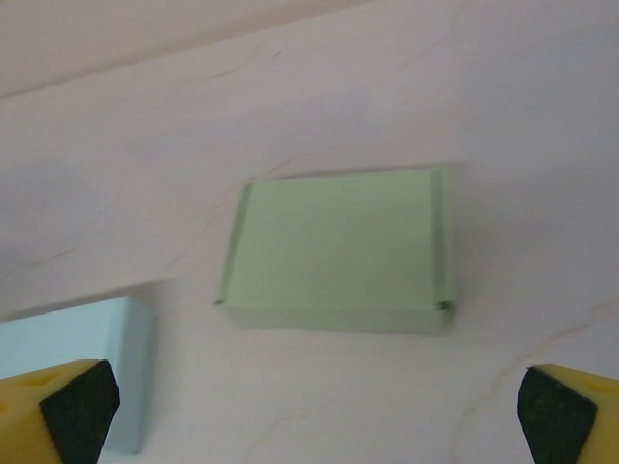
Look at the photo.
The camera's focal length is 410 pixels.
Input: How big is the gap between the gripper tips and the blue box at pixel (64, 332)?
Output: 27.7 centimetres
